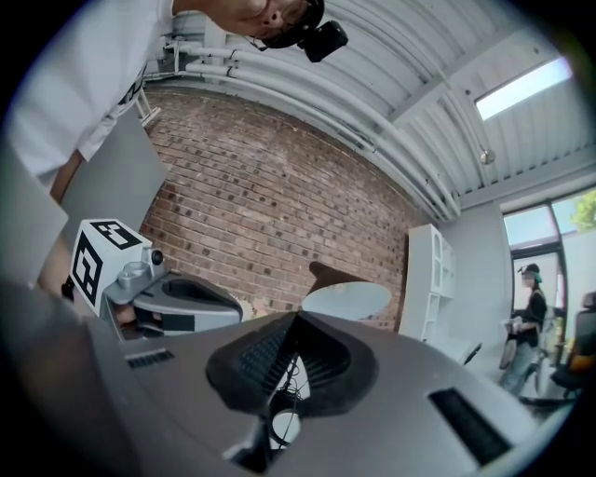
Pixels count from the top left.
d(the point at [171, 236], the point at [323, 139]) (millimetres):
1456
straight-line distance the point at [408, 205] to the point at [399, 128] (millimetres):
967
the point at [257, 112] → the point at [203, 147] length (millimetres):
619
measured depth of the point at [257, 112] (millimetres):
984
depth to the point at [399, 128] (millimetres):
1021
depth of the point at [408, 205] (millimetres):
1556
the point at [171, 236] depth from viewpoint (millimetres):
636
